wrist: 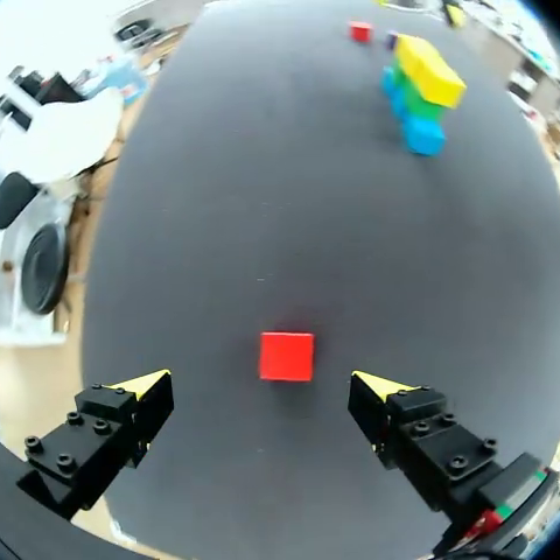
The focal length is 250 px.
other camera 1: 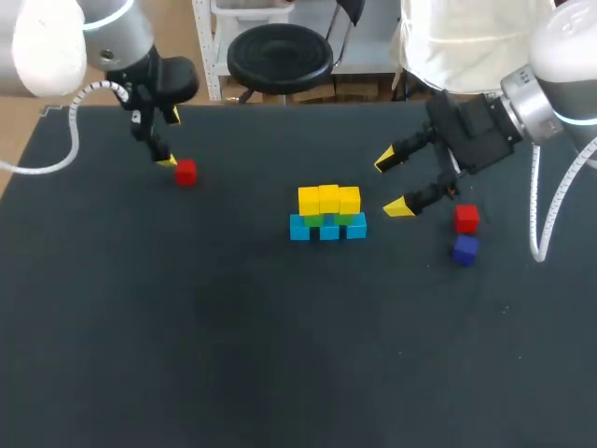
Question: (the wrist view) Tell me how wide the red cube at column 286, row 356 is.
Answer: 3.4 centimeters

